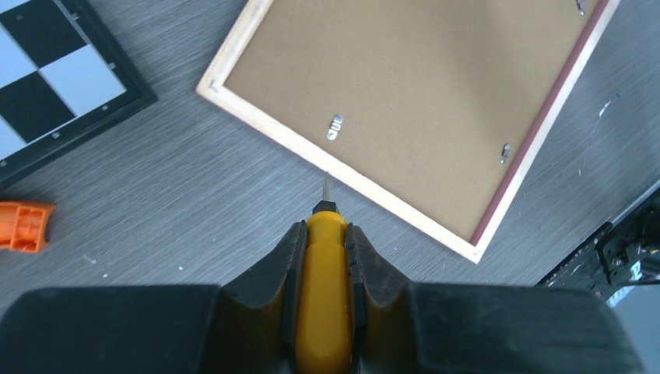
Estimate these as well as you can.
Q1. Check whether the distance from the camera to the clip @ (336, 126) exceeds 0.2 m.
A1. yes

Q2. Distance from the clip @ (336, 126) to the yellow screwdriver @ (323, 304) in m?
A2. 0.236 m

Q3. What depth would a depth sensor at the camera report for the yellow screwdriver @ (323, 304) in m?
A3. 0.088 m

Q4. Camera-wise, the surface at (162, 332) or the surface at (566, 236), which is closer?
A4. the surface at (162, 332)

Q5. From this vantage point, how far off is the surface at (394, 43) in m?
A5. 0.314 m

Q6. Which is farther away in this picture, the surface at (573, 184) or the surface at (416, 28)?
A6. the surface at (573, 184)

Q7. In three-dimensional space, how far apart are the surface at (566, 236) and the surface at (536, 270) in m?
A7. 0.064 m

